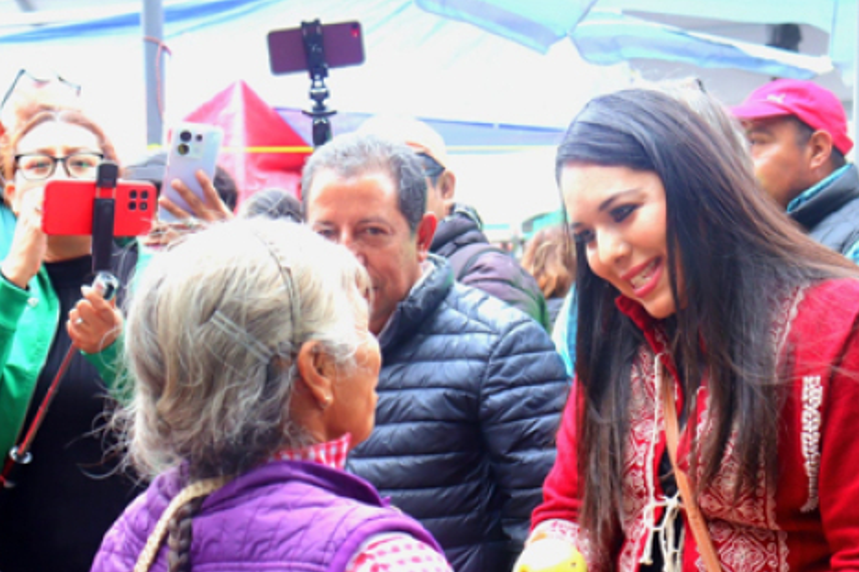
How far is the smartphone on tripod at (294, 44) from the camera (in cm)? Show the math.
Opposite edges: (268, 52), (363, 40)
True size ≈ 31.3 cm
Size in pixels = √((363 - 268)² + (52 - 40)²) = 96 px
Focal length ≈ 1020 px
Depth = focal length · true size / size in pixels = 1020 · 31.3 / 96 = 332.6 cm
